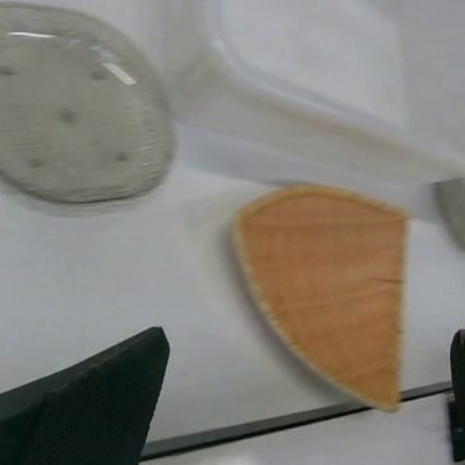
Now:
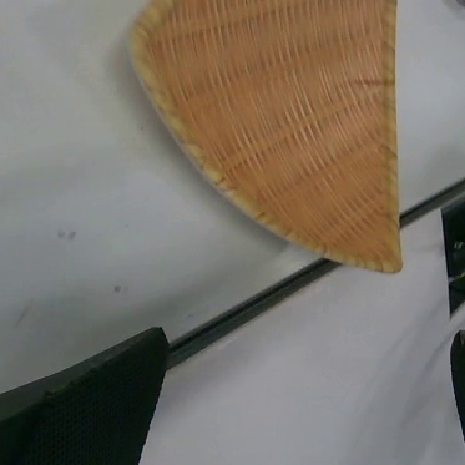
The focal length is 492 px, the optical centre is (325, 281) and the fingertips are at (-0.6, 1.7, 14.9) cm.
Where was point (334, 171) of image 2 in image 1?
[354, 335]
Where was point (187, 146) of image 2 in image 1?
[253, 285]
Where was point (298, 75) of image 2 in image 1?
[335, 267]
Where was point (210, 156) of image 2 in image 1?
[266, 297]
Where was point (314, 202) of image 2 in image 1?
[335, 352]
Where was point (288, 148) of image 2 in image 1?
[321, 311]
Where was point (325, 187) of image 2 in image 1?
[346, 344]
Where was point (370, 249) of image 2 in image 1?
[374, 391]
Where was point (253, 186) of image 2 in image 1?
[292, 327]
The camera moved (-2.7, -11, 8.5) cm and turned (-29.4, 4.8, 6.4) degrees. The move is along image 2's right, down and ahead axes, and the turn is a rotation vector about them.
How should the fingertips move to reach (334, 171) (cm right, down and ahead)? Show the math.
In image 1: (354, 335)
Lens distortion: small
With the camera's turn undone = (354, 335) rotated by (29.4, -4.8, -6.4) degrees = (304, 70)
Disparity in y = 70 - 171 = -101 px
Pixels from centre = 70 - 281 = -211 px
Depth = (focal length * move down - pixels from centre * move ahead) / disparity = (492 * (-11) - (-211) * 8.5) / (-101) = (-5412 - (-1793.5)) / (-101) = -3618.5 / (-101) = 35.8 cm
Right of the camera = (x - centre x) * depth / focal length = (334 - 325) * 35.8 / 492 = 0.7 cm
Down from the camera = (y - centre y) * depth / focal length = (171 - 281) * 35.8 / 492 = -8.0 cm
Offset = (right, down, depth) - fingertips = (0.7, -8.0, 35.8) - (-0.6, 1.7, 14.9) = (1.3, -9.7, 20.9) cm
Would the fingertips close on that exact spot? no
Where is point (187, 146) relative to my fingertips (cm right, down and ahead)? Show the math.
In image 1: (253, 285)
Lens distortion: small
With the camera's turn undone = (253, 285) rotated by (29.4, -4.8, -6.4) degrees = (181, 20)
Disparity in y = 20 - 146 = -126 px
Pixels from centre = 20 - 281 = -261 px
Depth = (focal length * move down - pixels from centre * move ahead) / disparity = (492 * (-11) - (-261) * 8.5) / (-126) = (-5412 - (-2218.5)) / (-126) = -3193.5 / (-126) = 25.3 cm
Right of the camera = (x - centre x) * depth / focal length = (187 - 325) * 25.3 / 492 = -7.1 cm
Down from the camera = (y - centre y) * depth / focal length = (146 - 281) * 25.3 / 492 = -6.9 cm
Offset = (right, down, depth) - fingertips = (-7.1, -6.9, 25.3) - (-0.6, 1.7, 14.9) = (-6.5, -8.6, 10.4) cm
Would the fingertips close on that exact spot? no
